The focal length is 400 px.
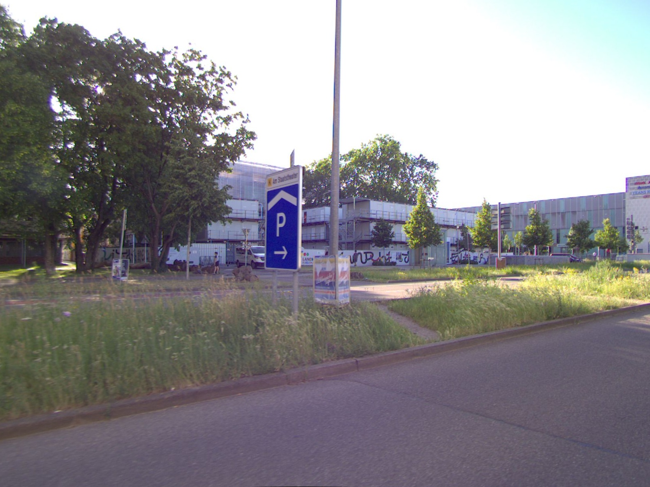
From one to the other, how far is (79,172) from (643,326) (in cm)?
2671

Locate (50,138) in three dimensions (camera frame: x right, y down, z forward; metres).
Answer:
(-14.21, -5.21, 20.04)

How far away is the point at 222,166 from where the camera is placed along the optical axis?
24112mm

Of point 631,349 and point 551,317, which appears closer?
point 631,349

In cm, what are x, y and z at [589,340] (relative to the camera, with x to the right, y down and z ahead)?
(421, 149, 662)

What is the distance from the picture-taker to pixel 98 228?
28.6 m

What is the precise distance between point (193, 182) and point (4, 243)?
42500mm

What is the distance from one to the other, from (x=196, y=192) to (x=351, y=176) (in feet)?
181

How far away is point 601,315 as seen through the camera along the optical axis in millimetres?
8798

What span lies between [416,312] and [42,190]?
19633mm

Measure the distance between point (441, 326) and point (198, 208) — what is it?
15831 millimetres

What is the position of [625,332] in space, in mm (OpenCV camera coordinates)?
(5243, 1490, 7280)

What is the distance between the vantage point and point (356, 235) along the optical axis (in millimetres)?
53021

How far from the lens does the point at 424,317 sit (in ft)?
25.3

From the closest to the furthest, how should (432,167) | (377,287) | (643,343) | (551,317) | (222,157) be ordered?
(643,343) < (551,317) < (377,287) < (222,157) < (432,167)

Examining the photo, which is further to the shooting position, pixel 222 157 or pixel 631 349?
pixel 222 157

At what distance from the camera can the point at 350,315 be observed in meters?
6.65

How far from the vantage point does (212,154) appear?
2450 cm

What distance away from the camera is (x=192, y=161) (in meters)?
19.7

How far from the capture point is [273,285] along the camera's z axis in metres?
18.2

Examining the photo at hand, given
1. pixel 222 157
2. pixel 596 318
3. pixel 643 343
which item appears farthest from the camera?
pixel 222 157

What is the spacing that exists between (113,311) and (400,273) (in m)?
20.1

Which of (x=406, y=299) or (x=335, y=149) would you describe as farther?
(x=406, y=299)
